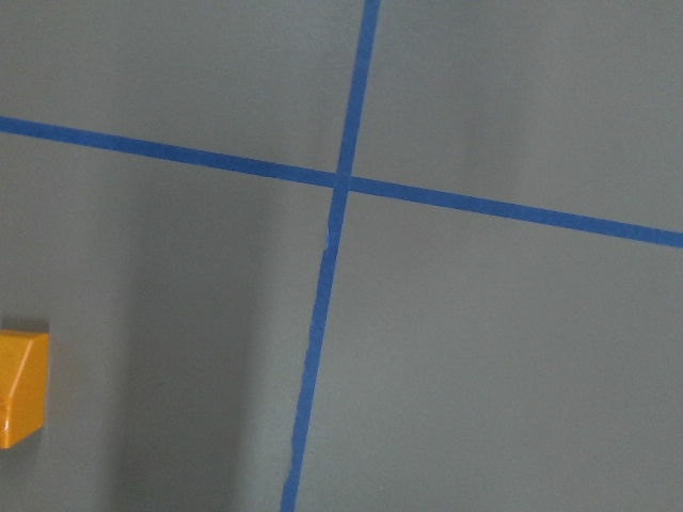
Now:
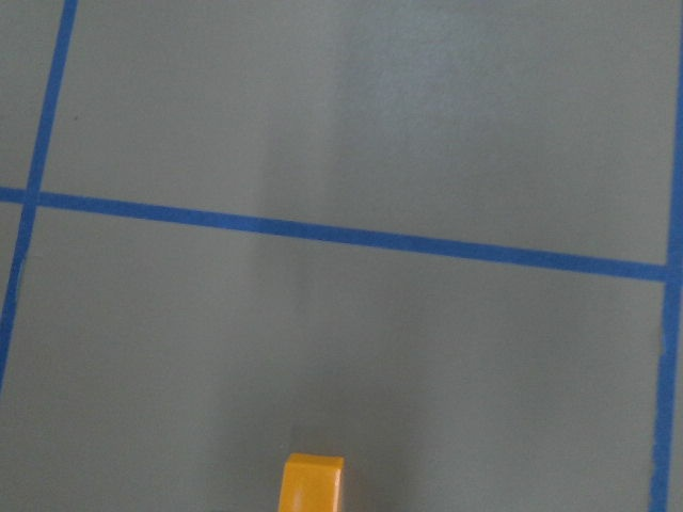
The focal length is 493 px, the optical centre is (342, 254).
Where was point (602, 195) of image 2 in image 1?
[286, 108]
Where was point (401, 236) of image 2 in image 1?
[105, 137]
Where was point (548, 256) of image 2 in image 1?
[235, 161]
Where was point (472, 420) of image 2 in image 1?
[164, 302]
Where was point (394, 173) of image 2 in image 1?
[99, 77]
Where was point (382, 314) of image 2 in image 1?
[86, 208]
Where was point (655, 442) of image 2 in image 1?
[315, 320]
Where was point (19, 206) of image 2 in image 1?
out of view
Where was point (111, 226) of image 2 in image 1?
out of view
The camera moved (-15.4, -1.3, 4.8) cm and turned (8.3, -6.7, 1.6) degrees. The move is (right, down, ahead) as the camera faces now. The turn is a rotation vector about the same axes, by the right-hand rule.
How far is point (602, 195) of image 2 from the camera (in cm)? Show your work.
Same point in image 1: (286, 108)
Lens distortion: small
Corrected for the turn = (286, 108) rotated by (-8.3, 6.7, -1.6) degrees = (342, 185)
Disparity in x = 342 - 602 = -260 px
Pixels from centre = 342 - 342 = 0 px
Depth = (focal length × move right - pixels from centre × move ahead) / disparity = (493 × (-15.4) - 0 × 4.8) / (-260) = (-7592.2 - 0) / (-260) = -7592.2 / (-260) = 29.2 cm
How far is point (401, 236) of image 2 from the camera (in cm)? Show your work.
Same point in image 1: (105, 137)
Lens distortion: small
Corrected for the turn = (105, 137) rotated by (-8.3, 6.7, -1.6) degrees = (175, 220)
Disparity in x = 175 - 401 = -226 px
Pixels from centre = 175 - 342 = -167 px
Depth = (focal length × move right - pixels from centre × move ahead) / disparity = (493 × (-15.4) - (-167) × 4.8) / (-226) = (-7592.2 - (-801.6)) / (-226) = -6790.6 / (-226) = 30.0 cm
